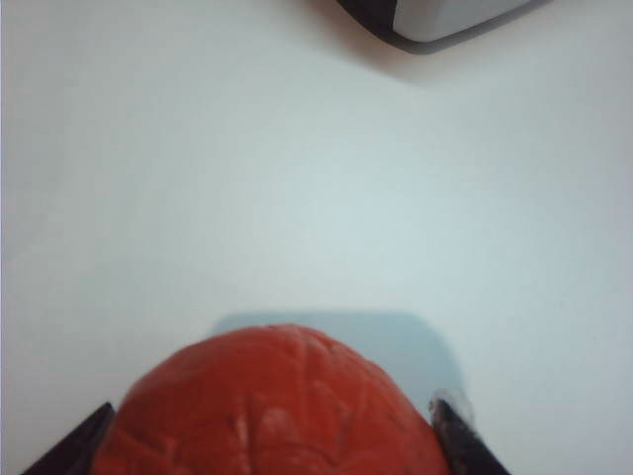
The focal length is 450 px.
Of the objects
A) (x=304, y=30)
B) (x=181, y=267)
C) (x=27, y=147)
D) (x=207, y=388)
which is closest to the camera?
(x=207, y=388)

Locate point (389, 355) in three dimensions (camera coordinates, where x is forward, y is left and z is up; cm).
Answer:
(14.4, -2.1, -3.8)

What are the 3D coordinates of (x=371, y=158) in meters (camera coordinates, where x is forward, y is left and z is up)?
(0.175, -0.019, 0.030)

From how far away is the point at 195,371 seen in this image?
0.281ft

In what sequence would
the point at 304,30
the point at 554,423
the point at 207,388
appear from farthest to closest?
the point at 304,30
the point at 554,423
the point at 207,388

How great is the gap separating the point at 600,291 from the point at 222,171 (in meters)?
0.141

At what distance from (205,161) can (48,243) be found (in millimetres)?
63

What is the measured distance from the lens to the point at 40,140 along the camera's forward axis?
0.183m

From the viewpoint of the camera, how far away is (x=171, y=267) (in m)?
0.158

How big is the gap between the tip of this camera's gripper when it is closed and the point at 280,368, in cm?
1.9

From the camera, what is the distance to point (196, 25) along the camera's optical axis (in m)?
0.207

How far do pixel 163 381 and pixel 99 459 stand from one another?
16mm

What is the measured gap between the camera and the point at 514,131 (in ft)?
0.584

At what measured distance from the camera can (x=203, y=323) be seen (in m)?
0.150

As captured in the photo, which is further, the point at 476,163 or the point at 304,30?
the point at 304,30

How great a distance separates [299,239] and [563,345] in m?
0.093

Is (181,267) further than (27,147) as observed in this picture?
No

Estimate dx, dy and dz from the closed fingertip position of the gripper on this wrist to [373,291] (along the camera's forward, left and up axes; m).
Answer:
(0.057, -0.026, 0.018)

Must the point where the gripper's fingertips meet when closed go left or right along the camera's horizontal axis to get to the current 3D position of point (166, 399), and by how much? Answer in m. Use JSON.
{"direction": "left", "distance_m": 0.019}

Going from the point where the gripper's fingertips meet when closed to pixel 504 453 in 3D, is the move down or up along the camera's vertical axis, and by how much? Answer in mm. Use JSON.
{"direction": "down", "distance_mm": 26}

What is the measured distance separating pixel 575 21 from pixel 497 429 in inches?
7.02

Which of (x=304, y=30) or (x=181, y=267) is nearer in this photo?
(x=181, y=267)

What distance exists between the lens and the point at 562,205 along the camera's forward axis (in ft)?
0.538

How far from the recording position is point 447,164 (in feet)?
0.566

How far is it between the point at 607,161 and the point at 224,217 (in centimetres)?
14.6

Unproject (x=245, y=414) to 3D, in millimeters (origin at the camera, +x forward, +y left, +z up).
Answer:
(75, 13, -30)

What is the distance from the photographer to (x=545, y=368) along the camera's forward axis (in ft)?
0.463
